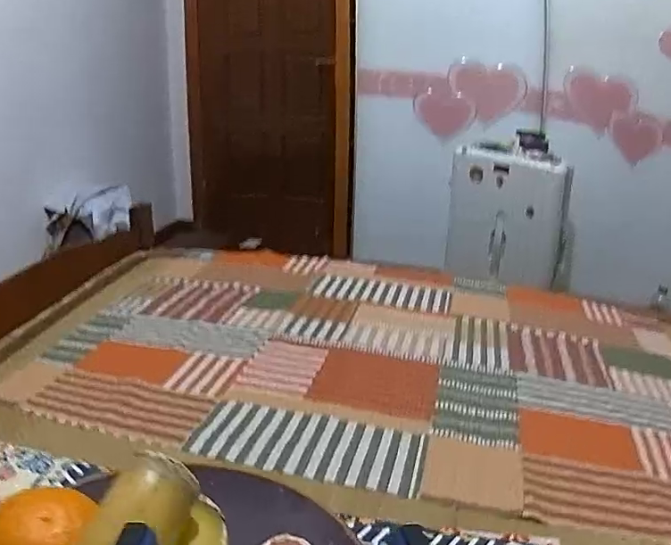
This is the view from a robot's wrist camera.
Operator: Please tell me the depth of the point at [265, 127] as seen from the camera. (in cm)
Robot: About 272.5 cm from the camera.
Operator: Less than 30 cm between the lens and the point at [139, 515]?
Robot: Yes.
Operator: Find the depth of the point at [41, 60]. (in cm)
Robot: I'd say 172.9 cm.
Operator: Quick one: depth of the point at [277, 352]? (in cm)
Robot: Roughly 88.4 cm.
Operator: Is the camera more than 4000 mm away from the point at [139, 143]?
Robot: No.
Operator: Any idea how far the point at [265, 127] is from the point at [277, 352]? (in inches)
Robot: About 80.7 in, straight-line.
